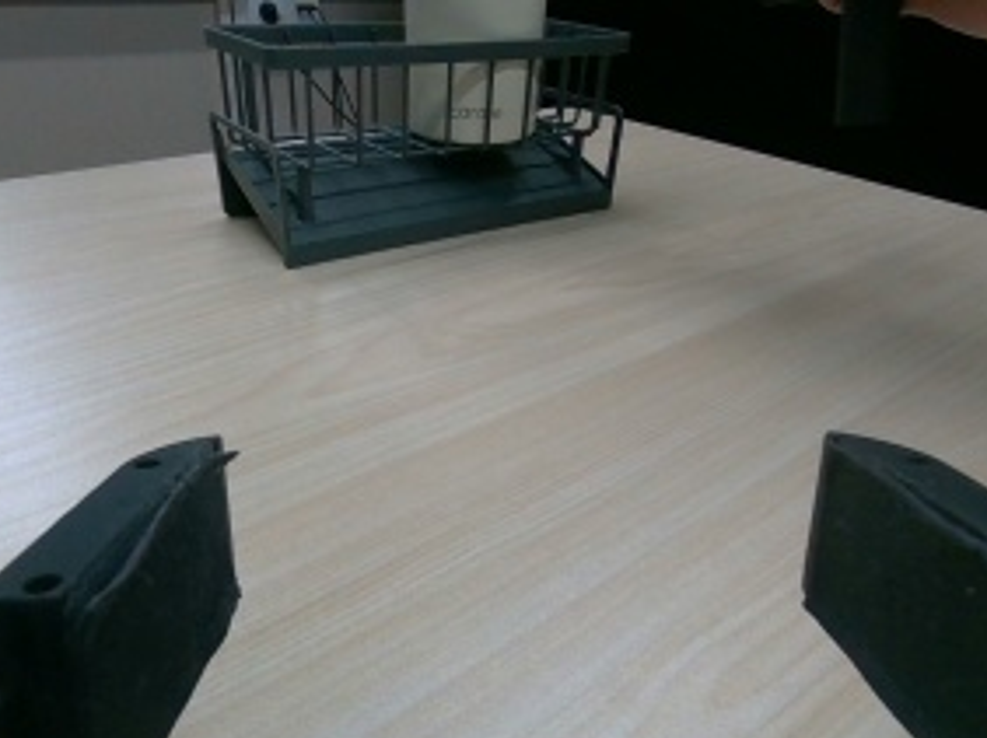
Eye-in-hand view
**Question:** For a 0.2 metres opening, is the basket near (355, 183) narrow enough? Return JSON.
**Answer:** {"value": true}

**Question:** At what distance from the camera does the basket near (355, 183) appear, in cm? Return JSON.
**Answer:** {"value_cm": 44.6}

